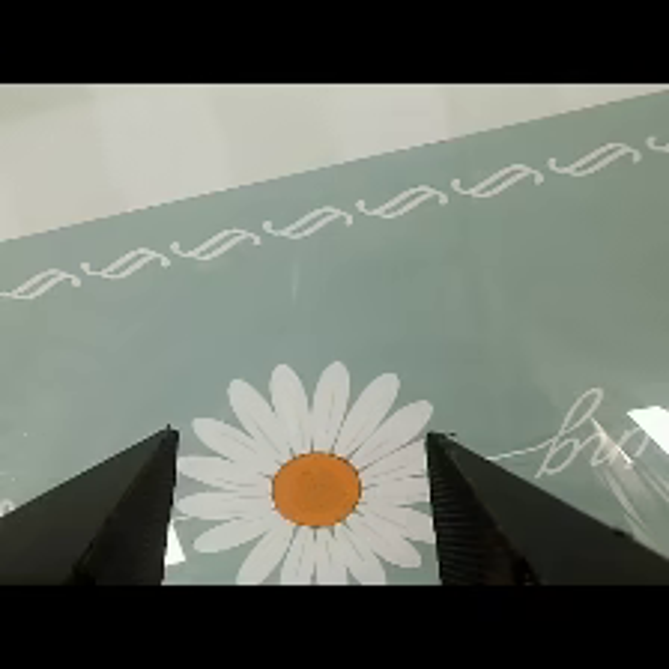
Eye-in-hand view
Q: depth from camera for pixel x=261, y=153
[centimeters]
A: I'd estimate 25.3cm.
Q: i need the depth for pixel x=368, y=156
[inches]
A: Looks like 10.0in.
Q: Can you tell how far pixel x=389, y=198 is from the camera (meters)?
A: The depth is 0.260m.
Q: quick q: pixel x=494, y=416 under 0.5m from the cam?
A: Yes
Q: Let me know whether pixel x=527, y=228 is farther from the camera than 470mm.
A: No
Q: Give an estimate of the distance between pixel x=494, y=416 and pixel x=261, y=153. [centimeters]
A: Roughly 14.0cm.
